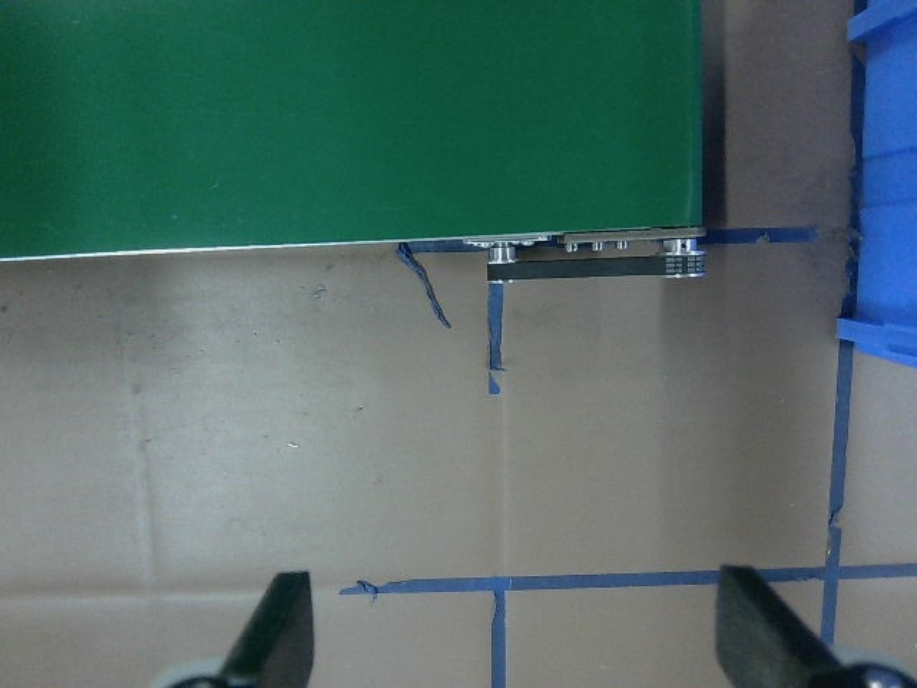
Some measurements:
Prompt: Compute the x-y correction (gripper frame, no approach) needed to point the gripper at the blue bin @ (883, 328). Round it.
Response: 24 cm to the right; 5 cm up

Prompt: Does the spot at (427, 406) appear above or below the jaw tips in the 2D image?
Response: above

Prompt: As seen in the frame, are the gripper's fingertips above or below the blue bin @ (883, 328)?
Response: below

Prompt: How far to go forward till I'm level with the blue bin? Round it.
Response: approximately 24 cm

